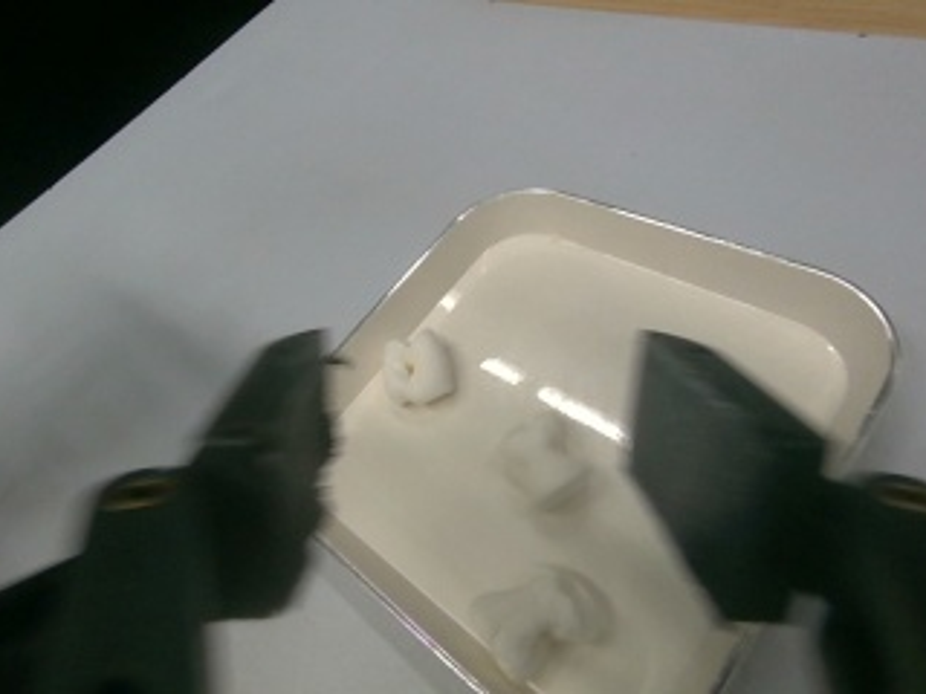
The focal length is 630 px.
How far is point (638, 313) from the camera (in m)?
0.214
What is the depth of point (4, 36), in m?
0.606
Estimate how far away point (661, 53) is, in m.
0.294
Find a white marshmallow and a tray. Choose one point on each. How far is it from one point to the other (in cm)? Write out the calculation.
White marshmallow: pixel (418, 365), depth ≈ 21.9 cm
Tray: pixel (554, 273), depth ≈ 23.6 cm
Offset across the image ≈ 6.1 cm
Depth offset = 23.6 - 21.9 = 1.7 cm
Total distance = √(offset across the image² + depth offset²) = √(6.1² + 1.7²) = 6.3 cm
